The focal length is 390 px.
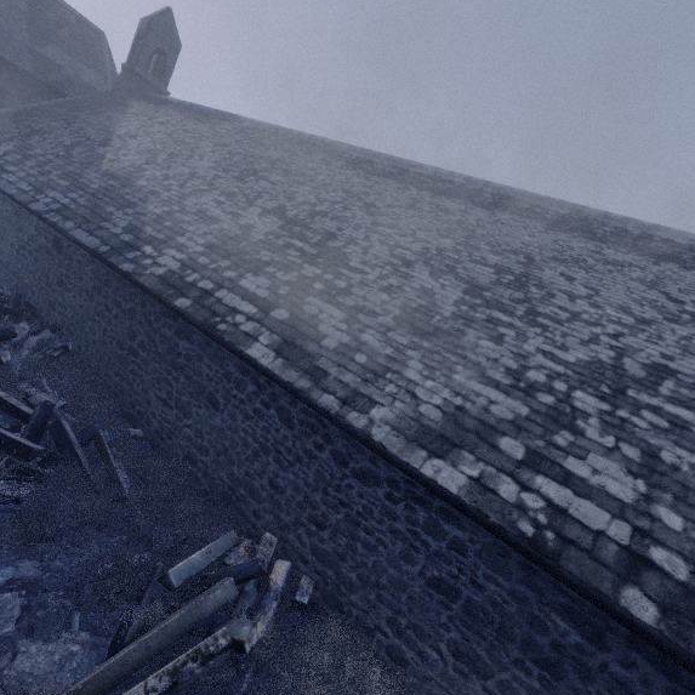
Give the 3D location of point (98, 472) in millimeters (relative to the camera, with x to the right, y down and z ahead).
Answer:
(-3859, 1936, 5997)

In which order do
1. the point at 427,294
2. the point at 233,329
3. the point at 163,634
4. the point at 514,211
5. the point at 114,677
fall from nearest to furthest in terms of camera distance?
the point at 114,677 < the point at 163,634 < the point at 233,329 < the point at 427,294 < the point at 514,211

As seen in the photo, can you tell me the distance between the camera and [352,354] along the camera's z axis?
255 inches

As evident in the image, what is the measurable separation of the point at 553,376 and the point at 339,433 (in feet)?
11.5

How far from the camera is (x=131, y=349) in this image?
27.2 feet

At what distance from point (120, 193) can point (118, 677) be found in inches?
452

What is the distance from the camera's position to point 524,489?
15.7 ft

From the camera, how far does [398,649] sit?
508 centimetres

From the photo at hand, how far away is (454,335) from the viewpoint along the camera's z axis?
6865 mm

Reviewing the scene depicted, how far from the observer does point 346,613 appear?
5468 mm

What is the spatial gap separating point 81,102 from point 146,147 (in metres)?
8.44

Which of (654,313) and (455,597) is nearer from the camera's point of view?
(455,597)

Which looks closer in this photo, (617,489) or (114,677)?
(114,677)

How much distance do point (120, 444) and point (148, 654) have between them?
3929 millimetres

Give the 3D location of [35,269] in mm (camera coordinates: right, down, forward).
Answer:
(-8490, -2118, 10580)

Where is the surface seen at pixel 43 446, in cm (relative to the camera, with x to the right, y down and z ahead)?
(-490, 160, 622)

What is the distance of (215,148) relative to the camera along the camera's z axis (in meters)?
13.8

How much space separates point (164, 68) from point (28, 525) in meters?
23.2

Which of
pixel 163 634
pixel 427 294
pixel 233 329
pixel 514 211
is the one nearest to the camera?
pixel 163 634

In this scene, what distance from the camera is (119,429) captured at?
7.33 metres

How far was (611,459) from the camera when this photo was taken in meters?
5.04

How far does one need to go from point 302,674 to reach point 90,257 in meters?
9.59

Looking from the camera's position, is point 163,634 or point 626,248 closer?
point 163,634
